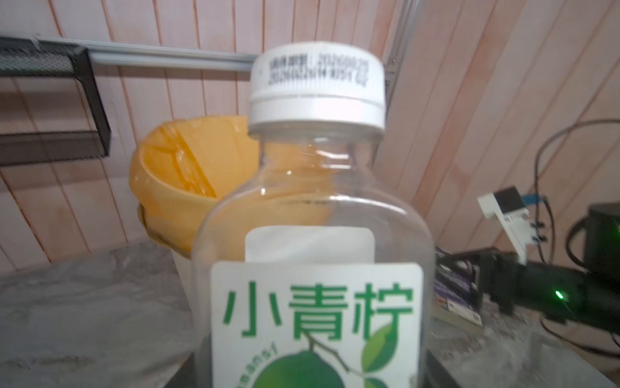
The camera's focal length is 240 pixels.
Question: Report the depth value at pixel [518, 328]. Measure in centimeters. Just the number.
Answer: 51.7

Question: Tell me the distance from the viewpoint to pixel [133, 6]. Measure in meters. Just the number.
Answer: 0.412

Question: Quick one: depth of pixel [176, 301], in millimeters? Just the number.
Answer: 458

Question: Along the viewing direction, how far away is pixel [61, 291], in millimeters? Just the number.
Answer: 446

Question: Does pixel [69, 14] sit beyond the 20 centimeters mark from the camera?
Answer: yep

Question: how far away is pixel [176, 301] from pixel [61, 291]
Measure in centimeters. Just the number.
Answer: 21.2

